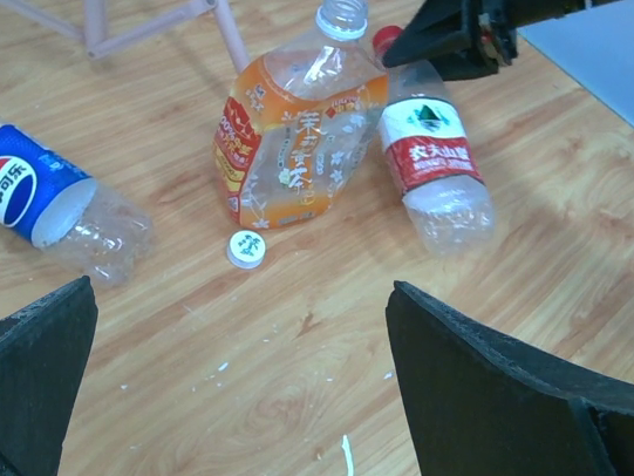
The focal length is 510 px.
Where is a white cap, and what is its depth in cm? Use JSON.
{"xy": [245, 250], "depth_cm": 40.4}
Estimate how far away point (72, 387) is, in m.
0.128
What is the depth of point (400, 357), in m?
0.138
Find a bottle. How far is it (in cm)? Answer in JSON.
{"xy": [18, 181], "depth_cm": 35.7}
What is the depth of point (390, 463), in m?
0.349
